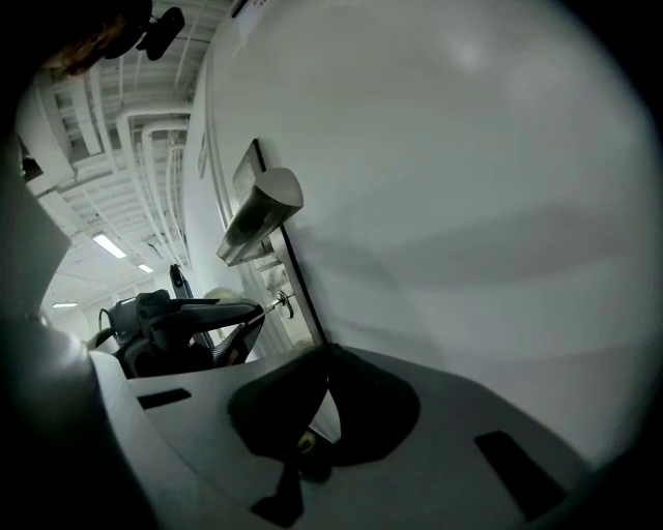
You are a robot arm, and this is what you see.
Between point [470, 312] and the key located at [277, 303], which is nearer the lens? Pretty sure it's point [470, 312].
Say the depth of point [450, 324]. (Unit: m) I'd estimate 0.085 m.
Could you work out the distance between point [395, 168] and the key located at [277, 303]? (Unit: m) Around 0.188 m, point to point.
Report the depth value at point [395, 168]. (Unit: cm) The depth is 8.1 cm.
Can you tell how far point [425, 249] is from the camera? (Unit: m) 0.085 m from the camera.
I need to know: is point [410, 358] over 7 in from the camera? no
